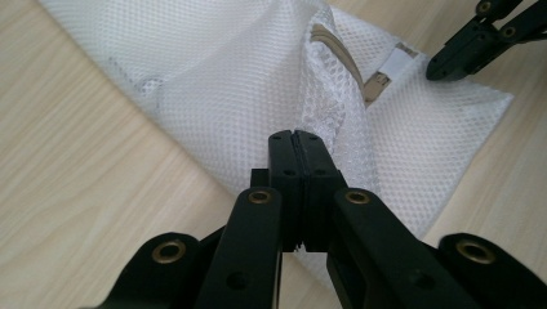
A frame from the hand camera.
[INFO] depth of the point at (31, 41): 22 centimeters.
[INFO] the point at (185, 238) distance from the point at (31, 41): 26 centimeters.
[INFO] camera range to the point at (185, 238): 6 centimeters.
